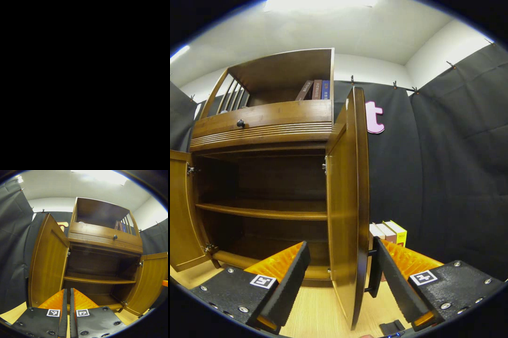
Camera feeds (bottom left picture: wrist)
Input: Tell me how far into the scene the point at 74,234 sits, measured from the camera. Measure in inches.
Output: 16.9
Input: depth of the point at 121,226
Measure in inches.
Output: 28.6
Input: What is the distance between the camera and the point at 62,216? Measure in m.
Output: 1.034
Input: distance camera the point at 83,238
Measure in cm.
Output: 43.1
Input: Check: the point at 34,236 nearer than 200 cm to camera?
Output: Yes
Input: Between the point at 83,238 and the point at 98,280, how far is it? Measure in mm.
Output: 313
